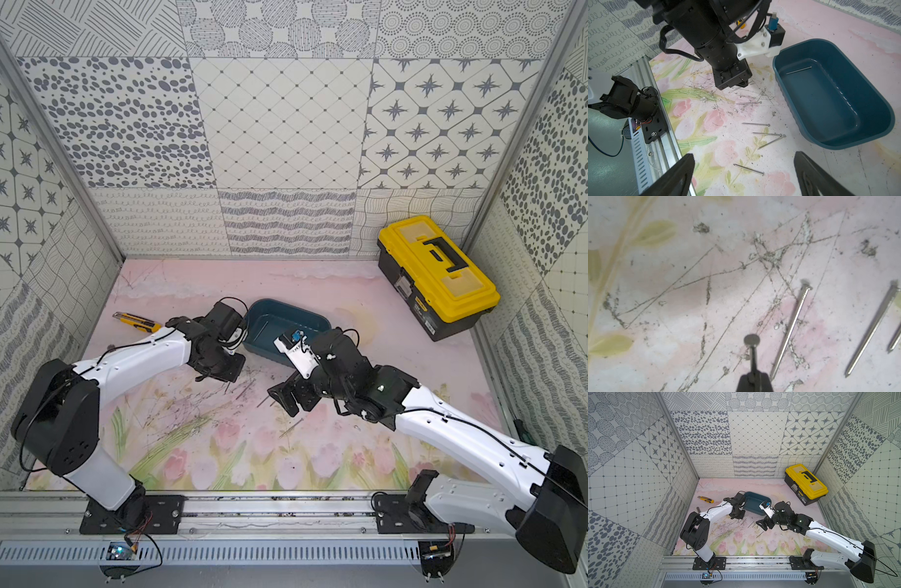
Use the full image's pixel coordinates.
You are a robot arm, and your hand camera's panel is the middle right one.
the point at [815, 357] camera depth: 160 millimeters
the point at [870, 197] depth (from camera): 124 millimeters
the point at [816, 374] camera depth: 165 millimeters
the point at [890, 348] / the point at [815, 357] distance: 58 millimeters
